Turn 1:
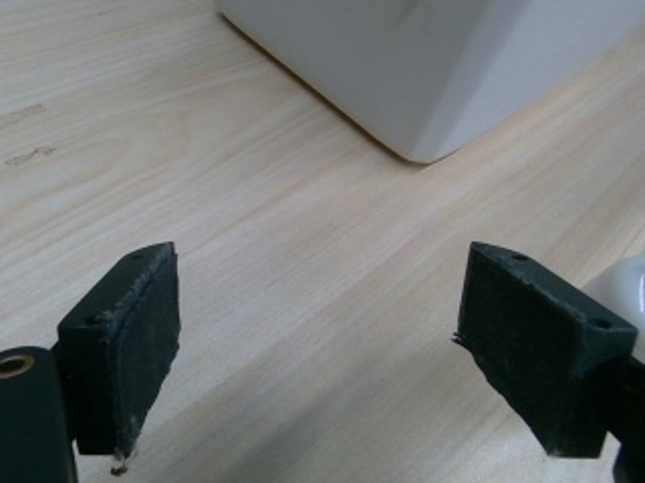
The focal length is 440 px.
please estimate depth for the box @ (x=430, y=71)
Approximately 0.160 meters.
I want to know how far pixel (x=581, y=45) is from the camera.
Approximately 0.216 meters.
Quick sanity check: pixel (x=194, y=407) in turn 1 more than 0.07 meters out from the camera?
yes
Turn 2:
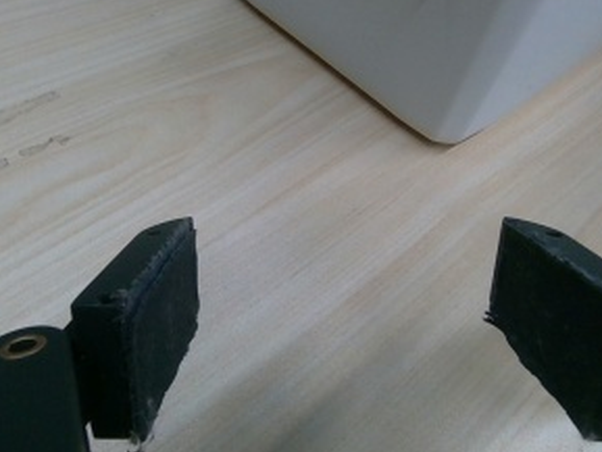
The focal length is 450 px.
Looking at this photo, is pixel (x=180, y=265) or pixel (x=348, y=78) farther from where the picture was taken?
My answer is pixel (x=348, y=78).
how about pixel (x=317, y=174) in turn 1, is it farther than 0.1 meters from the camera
yes
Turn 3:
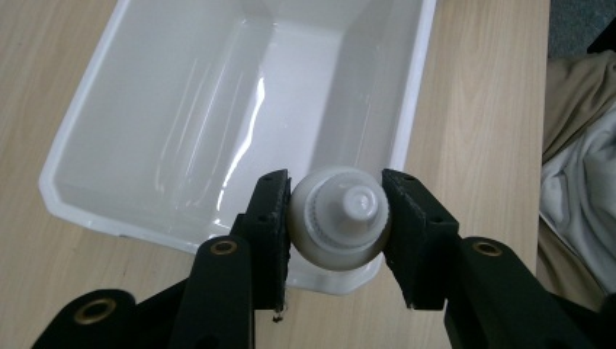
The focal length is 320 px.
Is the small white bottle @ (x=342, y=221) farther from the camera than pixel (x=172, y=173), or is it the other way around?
Pixel (x=172, y=173) lies farther out.
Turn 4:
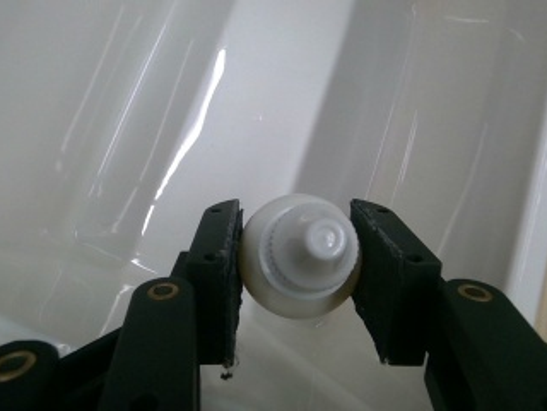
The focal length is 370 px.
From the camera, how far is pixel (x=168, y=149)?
0.217 meters, roughly.
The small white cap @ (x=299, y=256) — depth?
It's roughly 0.082 meters from the lens.
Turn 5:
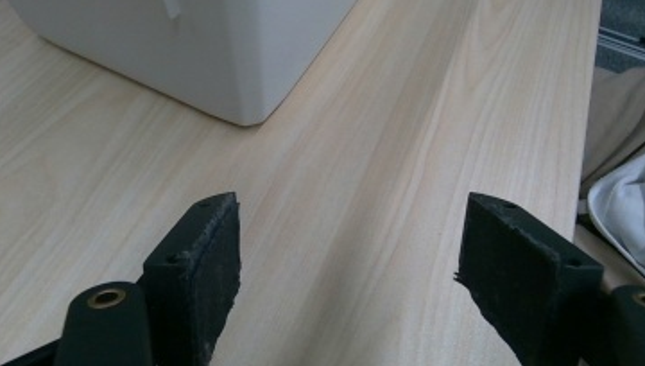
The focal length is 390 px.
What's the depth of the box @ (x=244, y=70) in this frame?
Estimated at 0.165 meters.
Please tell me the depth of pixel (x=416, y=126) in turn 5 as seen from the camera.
Its depth is about 0.215 meters.
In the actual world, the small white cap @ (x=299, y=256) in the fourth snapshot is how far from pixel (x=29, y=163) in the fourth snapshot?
It comes to 0.202 meters.
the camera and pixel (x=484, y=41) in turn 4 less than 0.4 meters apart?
yes
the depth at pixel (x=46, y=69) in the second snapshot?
Maybe 0.197 meters.
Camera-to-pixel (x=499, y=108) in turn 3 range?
0.297 meters or so.
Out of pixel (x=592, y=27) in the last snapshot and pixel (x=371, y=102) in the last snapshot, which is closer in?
I'd say pixel (x=371, y=102) in the last snapshot.
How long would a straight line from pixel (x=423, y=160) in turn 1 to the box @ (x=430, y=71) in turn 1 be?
About 0.040 meters apart.
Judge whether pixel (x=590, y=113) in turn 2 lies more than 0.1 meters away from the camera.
yes
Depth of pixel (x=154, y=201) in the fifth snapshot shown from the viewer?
I'd say 0.181 meters.
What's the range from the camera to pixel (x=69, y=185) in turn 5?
Approximately 0.182 meters.
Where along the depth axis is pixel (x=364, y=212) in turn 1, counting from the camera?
0.178 meters.
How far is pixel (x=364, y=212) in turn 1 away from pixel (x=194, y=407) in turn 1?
About 0.097 meters apart.
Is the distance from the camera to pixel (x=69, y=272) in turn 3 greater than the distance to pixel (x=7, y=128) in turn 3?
no
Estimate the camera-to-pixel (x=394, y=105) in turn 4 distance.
Pixel (x=394, y=105) in turn 4 sits about 0.228 meters away.
